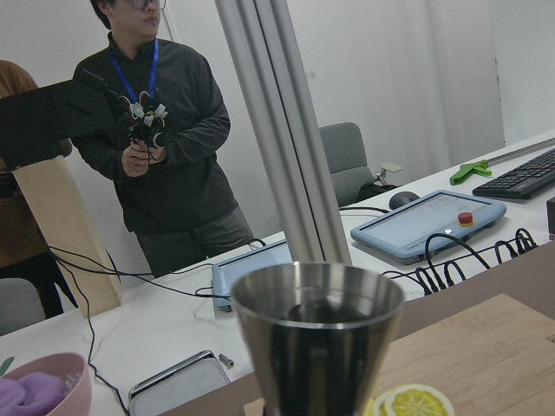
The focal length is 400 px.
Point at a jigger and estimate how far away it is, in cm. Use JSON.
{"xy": [310, 363], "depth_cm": 17.7}
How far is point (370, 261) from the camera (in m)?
0.888
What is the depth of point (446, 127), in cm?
236.2
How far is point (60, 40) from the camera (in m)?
2.029
